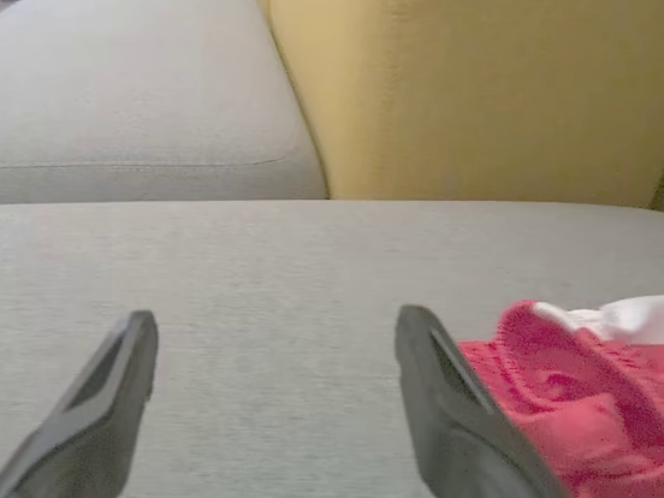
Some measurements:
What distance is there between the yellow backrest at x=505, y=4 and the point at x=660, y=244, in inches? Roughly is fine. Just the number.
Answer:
9
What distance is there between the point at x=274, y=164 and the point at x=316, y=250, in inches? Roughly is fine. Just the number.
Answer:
11
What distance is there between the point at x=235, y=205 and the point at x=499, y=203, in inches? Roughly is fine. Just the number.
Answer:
8
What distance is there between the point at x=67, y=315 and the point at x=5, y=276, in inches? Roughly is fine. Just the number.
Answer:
2
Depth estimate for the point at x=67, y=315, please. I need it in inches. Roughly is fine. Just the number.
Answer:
11
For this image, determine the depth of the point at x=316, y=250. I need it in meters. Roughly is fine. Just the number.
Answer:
0.35
